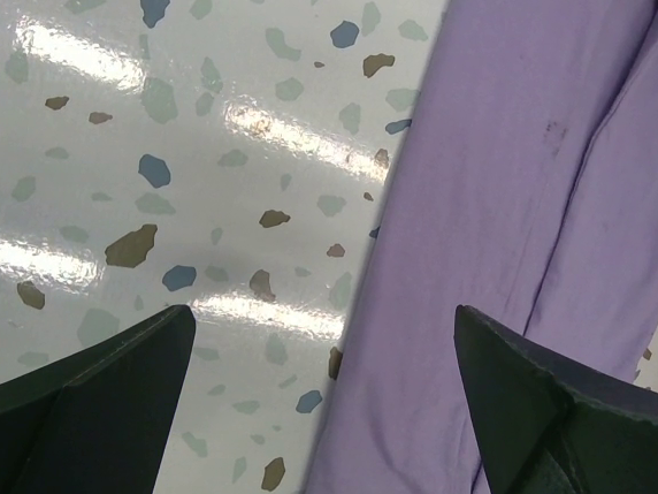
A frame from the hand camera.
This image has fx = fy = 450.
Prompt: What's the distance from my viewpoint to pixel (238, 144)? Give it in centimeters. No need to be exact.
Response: 22 centimeters

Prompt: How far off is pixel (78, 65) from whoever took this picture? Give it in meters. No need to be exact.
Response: 0.19 meters

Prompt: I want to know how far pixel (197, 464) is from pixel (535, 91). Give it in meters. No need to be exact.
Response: 0.28 meters

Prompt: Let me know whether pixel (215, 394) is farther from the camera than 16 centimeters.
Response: yep

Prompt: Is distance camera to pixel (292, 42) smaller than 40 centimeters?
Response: yep

